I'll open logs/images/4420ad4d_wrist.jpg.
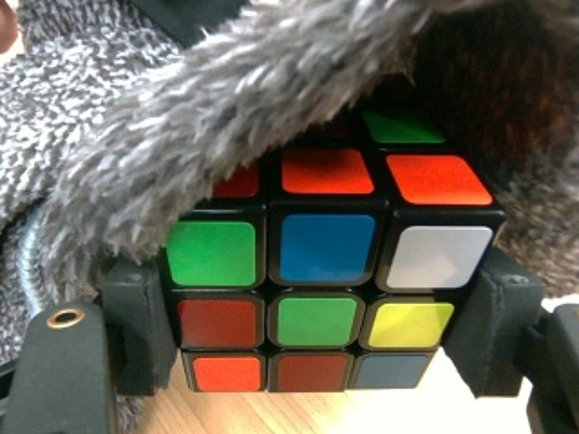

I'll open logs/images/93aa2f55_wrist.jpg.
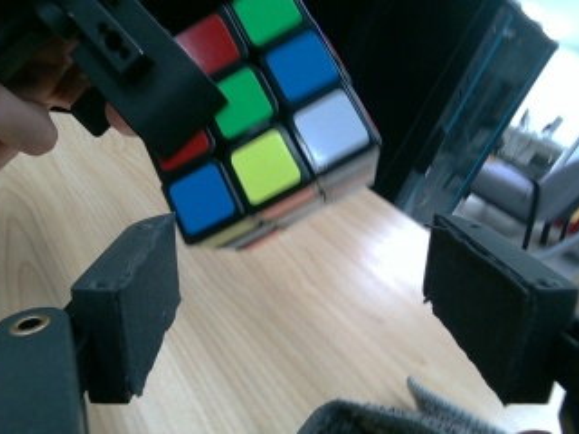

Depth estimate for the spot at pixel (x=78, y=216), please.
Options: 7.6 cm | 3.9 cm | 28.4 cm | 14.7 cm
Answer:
28.4 cm
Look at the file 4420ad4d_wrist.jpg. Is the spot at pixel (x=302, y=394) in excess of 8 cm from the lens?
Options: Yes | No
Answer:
Yes
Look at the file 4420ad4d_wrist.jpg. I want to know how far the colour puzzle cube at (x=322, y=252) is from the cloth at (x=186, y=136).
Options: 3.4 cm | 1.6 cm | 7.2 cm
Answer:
3.4 cm
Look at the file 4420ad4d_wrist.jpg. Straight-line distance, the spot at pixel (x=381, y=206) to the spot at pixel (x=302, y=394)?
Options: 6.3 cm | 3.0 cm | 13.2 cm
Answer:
13.2 cm
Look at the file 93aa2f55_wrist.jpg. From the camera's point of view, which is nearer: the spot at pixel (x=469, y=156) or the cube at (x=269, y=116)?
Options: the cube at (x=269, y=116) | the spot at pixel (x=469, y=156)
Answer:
the cube at (x=269, y=116)
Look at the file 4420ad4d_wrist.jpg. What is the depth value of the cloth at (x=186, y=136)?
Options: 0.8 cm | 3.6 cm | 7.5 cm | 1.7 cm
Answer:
7.5 cm
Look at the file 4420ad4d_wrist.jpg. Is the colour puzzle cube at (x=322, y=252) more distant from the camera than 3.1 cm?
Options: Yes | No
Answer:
Yes
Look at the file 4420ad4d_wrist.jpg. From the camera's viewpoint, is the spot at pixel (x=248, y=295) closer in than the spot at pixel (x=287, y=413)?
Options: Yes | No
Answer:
Yes
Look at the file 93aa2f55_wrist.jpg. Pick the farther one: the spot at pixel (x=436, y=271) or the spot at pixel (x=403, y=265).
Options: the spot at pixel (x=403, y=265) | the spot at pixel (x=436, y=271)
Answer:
the spot at pixel (x=403, y=265)
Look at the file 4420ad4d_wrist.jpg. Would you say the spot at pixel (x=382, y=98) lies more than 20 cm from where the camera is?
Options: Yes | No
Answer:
No
